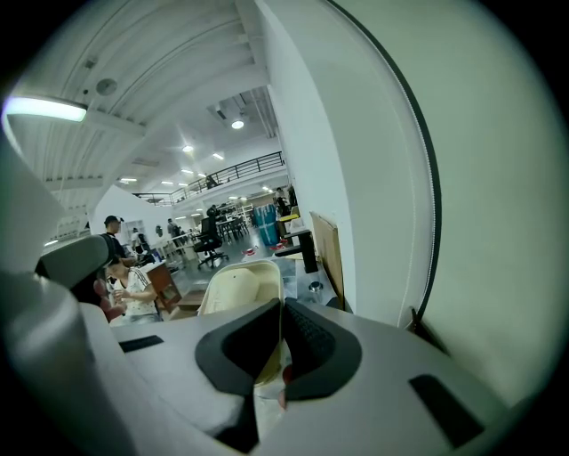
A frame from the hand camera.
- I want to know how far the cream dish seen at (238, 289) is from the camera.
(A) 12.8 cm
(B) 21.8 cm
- (A) 12.8 cm
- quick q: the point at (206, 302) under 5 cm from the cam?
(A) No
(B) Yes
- (A) No
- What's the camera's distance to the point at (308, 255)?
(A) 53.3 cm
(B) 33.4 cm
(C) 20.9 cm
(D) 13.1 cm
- (A) 53.3 cm
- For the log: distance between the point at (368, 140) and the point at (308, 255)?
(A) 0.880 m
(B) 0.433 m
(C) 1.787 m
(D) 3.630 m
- (B) 0.433 m
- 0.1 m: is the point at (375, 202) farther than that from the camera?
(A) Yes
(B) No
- (A) Yes
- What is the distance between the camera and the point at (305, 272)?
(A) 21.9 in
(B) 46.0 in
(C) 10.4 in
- (A) 21.9 in
